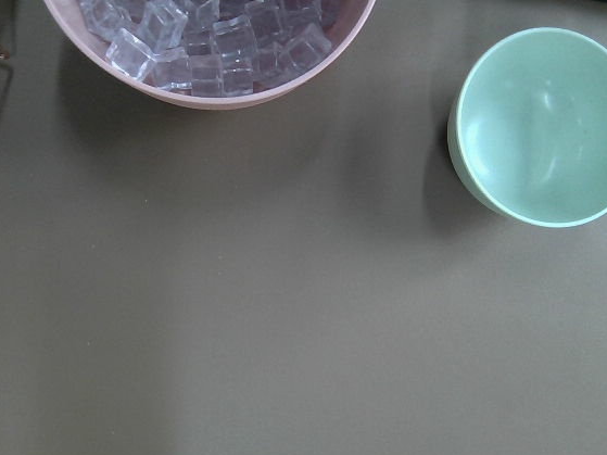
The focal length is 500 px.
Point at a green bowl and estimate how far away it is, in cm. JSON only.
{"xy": [534, 115], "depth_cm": 38.1}
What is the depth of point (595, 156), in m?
0.357
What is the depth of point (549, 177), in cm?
37.6
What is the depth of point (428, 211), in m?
0.379
